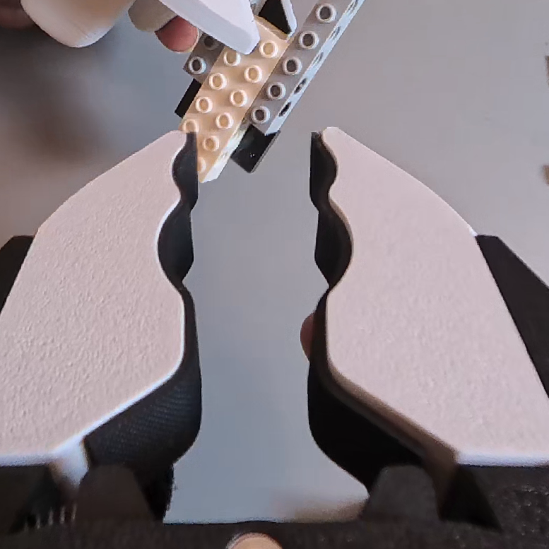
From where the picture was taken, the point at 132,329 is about 79 millimetres away.
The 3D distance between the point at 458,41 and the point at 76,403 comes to 217 millimetres.
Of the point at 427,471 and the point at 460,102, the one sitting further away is the point at 460,102.
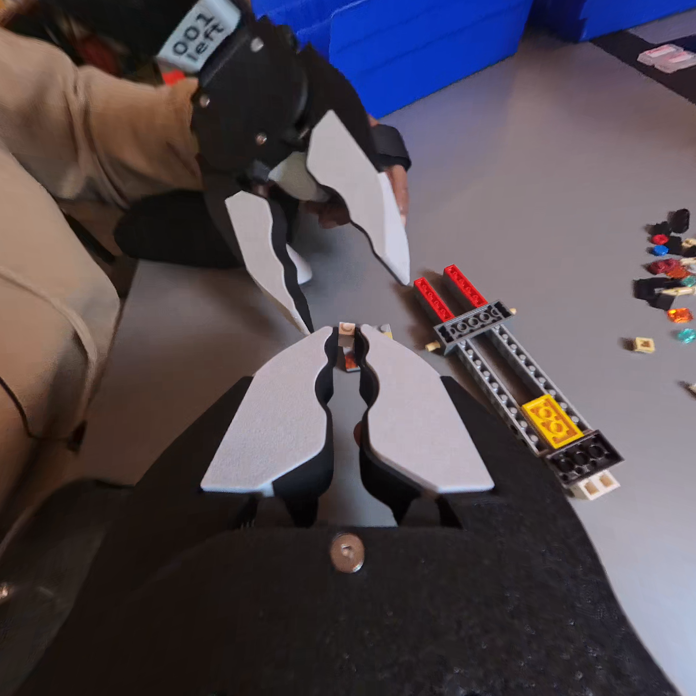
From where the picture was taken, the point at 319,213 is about 221 millimetres away.
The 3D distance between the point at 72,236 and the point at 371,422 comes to 282 millimetres.
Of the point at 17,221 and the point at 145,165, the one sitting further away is the point at 145,165.
